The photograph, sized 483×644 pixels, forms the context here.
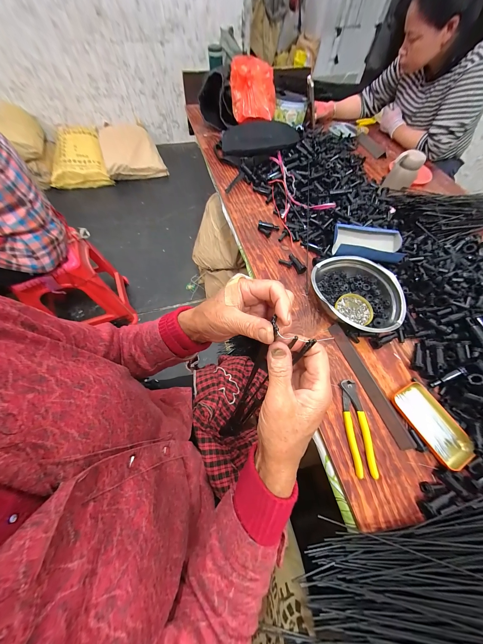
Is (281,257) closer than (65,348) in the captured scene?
No

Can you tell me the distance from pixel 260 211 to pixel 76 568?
805 millimetres

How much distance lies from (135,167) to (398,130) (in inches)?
89.17

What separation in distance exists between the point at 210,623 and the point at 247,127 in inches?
46.33

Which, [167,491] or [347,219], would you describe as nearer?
[167,491]

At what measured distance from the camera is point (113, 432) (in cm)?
21.0

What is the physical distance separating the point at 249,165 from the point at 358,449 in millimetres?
954

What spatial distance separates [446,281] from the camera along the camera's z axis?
0.502 m

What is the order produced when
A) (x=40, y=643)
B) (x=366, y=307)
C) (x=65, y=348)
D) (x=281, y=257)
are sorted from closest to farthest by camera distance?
(x=40, y=643) → (x=65, y=348) → (x=366, y=307) → (x=281, y=257)

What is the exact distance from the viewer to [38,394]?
0.560 ft

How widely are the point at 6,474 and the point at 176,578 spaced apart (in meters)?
0.198

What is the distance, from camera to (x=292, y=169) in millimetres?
738

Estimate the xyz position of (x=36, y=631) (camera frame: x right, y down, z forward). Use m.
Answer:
(-0.112, 0.169, 0.115)

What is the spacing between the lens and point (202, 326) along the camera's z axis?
24.1cm

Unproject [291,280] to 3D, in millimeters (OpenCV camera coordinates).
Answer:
(138, -113, 574)

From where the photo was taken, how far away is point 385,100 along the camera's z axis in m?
1.122

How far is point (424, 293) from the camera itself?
0.518 metres

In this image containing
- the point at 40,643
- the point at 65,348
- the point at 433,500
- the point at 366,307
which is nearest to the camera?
the point at 40,643

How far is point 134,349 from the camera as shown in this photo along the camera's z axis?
0.325m

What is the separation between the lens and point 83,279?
3.218ft

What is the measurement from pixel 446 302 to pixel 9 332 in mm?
754

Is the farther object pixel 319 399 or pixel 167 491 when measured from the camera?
pixel 167 491

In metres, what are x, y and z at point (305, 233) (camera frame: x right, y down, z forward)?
(0.198, -0.273, 0.648)
